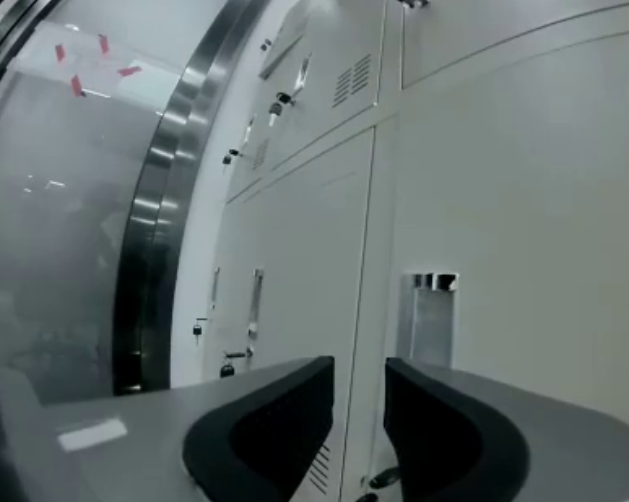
farther object (the spot at pixel (x=449, y=158) | the spot at pixel (x=202, y=223)) ... the spot at pixel (x=202, y=223)
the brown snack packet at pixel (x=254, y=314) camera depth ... not in view
the spot at pixel (x=535, y=311) → the spot at pixel (x=262, y=337) length ... 33.7 centimeters
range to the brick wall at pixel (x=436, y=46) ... not found
pixel of the handle ... (x=431, y=317)
